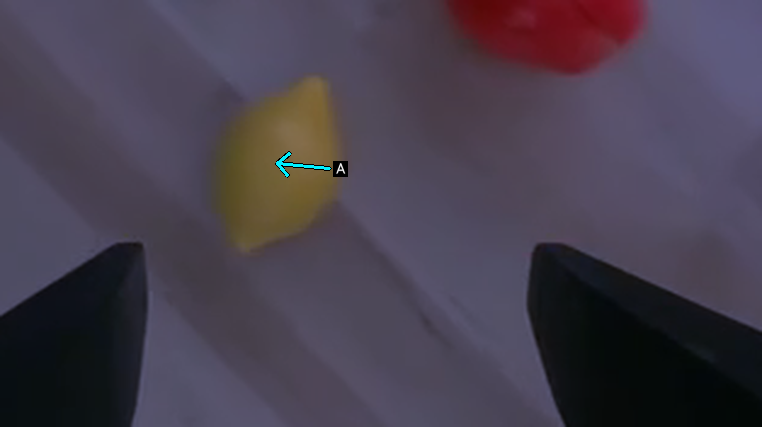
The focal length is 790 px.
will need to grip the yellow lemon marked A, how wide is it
Looks like 4.7 centimeters.
